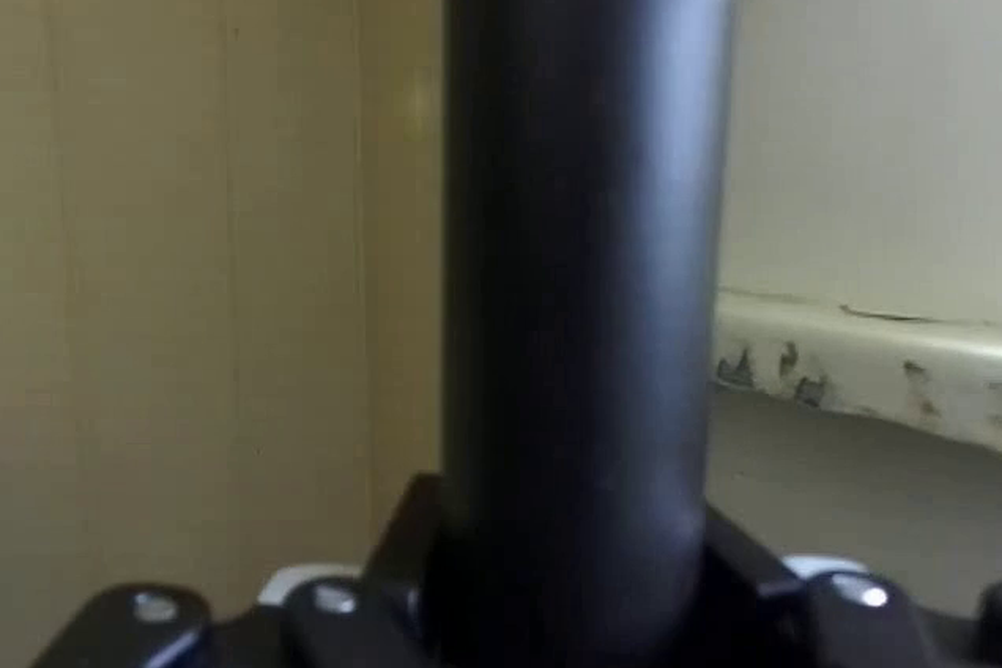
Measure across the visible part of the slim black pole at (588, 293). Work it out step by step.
Real span: about 2.9 cm
Endpoints: (446, 290), (713, 296)
Span in the image = sqrt((713 - 446)^2 + (296 - 290)^2) = 267 px
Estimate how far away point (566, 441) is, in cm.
12.6
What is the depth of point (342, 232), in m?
0.59
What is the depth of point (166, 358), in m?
0.58
